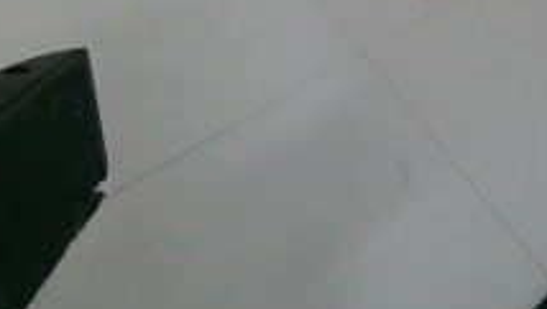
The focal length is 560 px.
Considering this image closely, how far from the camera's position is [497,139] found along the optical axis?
0.655 ft

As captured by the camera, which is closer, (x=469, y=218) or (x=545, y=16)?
(x=469, y=218)

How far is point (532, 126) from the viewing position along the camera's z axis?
20.3 centimetres

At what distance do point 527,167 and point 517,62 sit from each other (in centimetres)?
4.7

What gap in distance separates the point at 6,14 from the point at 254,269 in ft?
0.411

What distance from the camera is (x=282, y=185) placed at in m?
0.186

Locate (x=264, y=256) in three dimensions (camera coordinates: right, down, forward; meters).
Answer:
(-0.002, 0.031, 0.176)

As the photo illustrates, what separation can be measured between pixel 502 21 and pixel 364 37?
2.46 inches

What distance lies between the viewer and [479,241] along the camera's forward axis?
184 mm

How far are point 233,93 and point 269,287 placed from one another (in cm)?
6.8

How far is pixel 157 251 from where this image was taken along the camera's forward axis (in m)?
0.174

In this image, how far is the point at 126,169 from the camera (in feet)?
0.601

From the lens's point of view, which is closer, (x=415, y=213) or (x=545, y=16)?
(x=415, y=213)

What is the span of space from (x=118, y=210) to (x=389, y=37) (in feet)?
0.388

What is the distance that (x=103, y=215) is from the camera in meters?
0.177

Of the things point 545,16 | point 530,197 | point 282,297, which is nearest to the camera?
point 282,297

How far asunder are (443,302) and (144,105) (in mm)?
118

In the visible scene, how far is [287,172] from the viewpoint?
188 mm

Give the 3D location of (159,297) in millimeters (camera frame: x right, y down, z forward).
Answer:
(-32, 41, 168)

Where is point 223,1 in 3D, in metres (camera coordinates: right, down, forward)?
(-0.019, -0.059, 0.214)

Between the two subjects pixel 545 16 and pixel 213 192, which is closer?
pixel 213 192

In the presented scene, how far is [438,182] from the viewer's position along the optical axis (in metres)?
0.191

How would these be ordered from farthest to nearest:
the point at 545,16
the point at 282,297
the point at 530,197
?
the point at 545,16 → the point at 530,197 → the point at 282,297
